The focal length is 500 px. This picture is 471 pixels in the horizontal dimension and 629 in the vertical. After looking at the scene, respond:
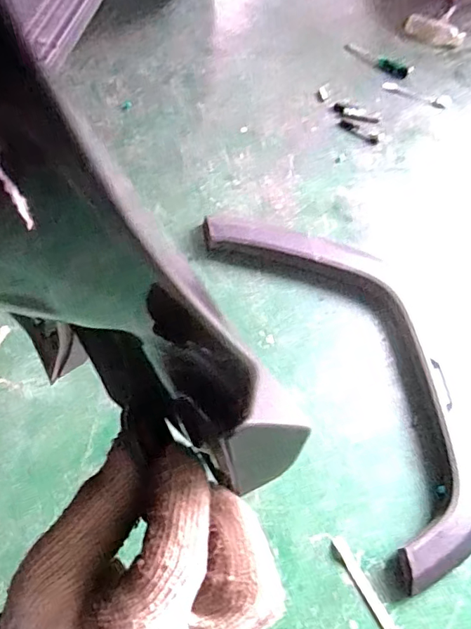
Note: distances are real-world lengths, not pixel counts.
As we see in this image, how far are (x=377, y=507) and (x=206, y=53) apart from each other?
162.0 centimetres

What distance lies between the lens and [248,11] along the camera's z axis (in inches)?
80.69

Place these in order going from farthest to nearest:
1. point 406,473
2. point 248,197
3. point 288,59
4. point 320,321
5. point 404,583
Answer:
point 288,59 > point 248,197 > point 320,321 > point 406,473 > point 404,583

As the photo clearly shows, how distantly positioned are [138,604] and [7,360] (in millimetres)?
1257

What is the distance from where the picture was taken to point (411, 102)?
5.980 feet

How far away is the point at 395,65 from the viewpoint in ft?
6.276

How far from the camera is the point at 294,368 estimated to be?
135.3cm

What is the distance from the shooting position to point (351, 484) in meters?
1.178

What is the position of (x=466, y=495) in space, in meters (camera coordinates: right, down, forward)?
(0.520, 0.414, 1.134)

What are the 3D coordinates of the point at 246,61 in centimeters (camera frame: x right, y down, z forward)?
(2.6, -86.5, 191.6)

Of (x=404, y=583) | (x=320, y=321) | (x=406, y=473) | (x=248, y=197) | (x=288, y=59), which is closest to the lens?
(x=404, y=583)

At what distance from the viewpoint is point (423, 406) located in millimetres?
1264

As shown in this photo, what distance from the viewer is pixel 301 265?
1.445 meters

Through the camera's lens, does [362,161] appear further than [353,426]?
Yes

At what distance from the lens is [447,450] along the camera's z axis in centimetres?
120.0

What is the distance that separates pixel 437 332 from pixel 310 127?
795 millimetres

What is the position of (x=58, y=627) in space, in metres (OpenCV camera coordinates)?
(-0.067, 0.120, 0.170)

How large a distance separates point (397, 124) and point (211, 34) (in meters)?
0.745

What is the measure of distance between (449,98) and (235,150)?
739 millimetres

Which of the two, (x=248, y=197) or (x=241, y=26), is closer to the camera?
(x=248, y=197)

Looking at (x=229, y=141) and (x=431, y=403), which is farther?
(x=229, y=141)

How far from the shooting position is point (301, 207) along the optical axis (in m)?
1.598

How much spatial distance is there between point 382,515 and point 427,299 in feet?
2.069
